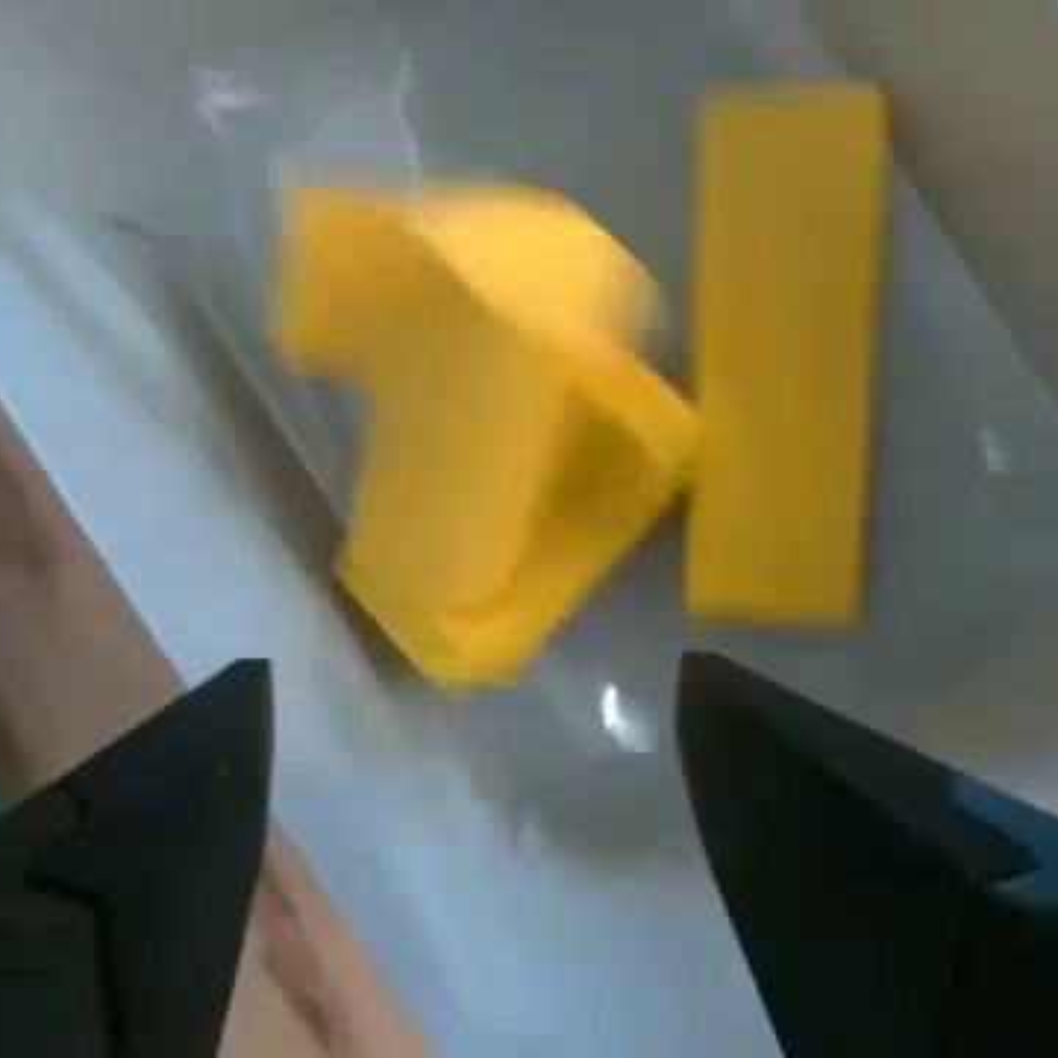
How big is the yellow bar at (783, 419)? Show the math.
Actual size ≈ 9.2 cm
Edge pixels: (777, 622), (795, 84)
Size in pixels = √((795 - 777)² + (622 - 84)²) = 538 px
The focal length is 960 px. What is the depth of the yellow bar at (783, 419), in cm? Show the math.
Depth = focal length × actual size / size in pixels = 960 × 9.2 / 538 = 16.4 cm
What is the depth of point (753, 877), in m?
0.087
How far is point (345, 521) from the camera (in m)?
0.201
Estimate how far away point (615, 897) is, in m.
0.196
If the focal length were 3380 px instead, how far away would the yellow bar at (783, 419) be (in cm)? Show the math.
Depth = focal length × actual size / size in pixels = 3380 × 9.2 / 538 = 57.8 cm
